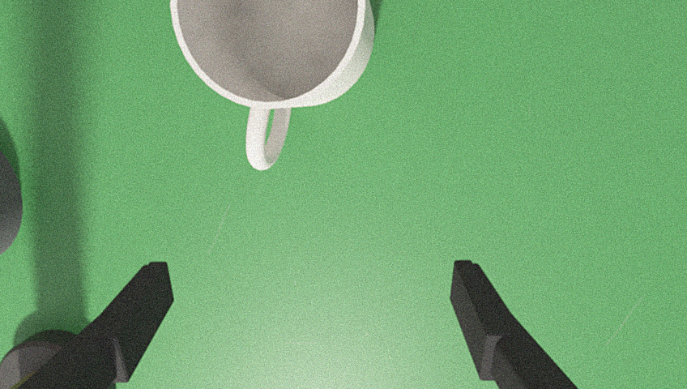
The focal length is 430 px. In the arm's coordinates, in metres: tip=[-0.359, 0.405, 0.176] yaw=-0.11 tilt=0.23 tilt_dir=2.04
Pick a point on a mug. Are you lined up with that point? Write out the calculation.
Mug: at (275, 56)
Going straight down, the gripper lands at: (354, 190)
Error right in the picture ~ -0.052 m
Error up in the picture ~ 0.087 m
Picture right, in the arm's axes = (cos(yaw), sin(yaw)) = (cos(-0.11), sin(-0.11)) = (0.994, -0.110)
Picture up, in the arm's axes = (-sin(yaw), cos(yaw)) = (0.110, 0.994)
Move = error right * picture right + error up * picture up = -0.052 * (0.994, -0.110) + 0.087 * (0.110, 0.994) = (-0.042, 0.092) m
Target = tip + move = (-0.359, 0.405) + (-0.042, 0.092) = (-0.401, 0.497) m
Distance to move = sqrt((-0.042)**2 + 0.092**2) = 0.101 m
Lined up (within 0.02 m)? 0.101 >= 0.02, so no
